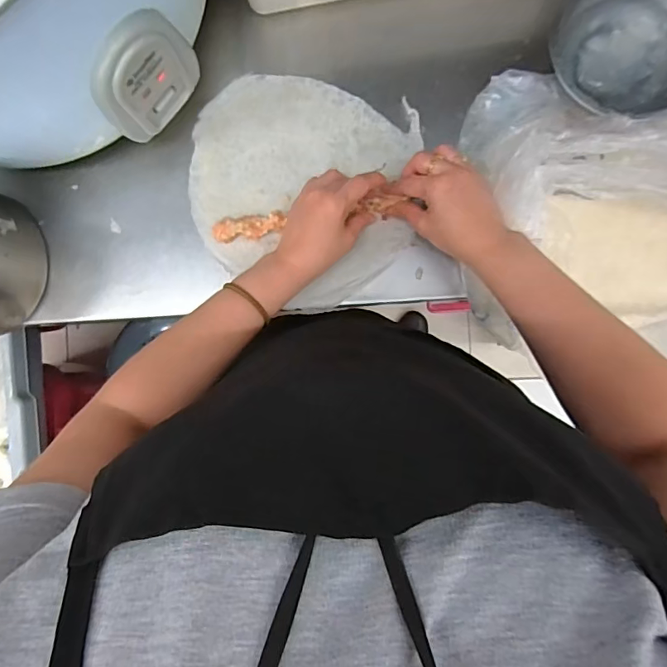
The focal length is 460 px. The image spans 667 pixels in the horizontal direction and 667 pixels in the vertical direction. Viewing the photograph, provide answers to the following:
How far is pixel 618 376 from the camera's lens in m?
0.35

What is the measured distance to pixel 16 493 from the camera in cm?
23.6

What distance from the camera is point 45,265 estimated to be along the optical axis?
507 mm

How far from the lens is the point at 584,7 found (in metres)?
0.46

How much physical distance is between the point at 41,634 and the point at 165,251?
42.5cm

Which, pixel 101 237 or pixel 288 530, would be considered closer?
pixel 288 530

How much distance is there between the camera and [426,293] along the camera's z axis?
0.51m

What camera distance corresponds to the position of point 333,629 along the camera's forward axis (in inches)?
6.37

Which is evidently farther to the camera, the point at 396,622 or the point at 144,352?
the point at 144,352

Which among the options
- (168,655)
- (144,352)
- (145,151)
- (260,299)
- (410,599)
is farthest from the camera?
(145,151)

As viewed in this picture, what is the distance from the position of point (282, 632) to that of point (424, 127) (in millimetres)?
485

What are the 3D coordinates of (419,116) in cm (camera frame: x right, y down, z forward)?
(8.3, -22.5, 50.0)

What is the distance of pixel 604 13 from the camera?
483 mm

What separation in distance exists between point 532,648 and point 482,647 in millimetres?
15

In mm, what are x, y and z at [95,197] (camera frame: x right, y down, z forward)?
(-279, -158, 512)

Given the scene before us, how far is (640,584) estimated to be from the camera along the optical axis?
16.4 centimetres

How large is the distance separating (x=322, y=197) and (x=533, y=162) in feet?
0.61

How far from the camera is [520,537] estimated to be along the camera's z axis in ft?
0.58

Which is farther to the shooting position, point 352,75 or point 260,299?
point 352,75

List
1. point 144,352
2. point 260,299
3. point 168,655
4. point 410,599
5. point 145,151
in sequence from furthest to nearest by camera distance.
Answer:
1. point 145,151
2. point 260,299
3. point 144,352
4. point 410,599
5. point 168,655

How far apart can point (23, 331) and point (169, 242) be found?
321mm

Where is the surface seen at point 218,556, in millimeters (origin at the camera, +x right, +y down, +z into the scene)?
(-45, 84, 168)

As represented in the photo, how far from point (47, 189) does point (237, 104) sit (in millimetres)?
242
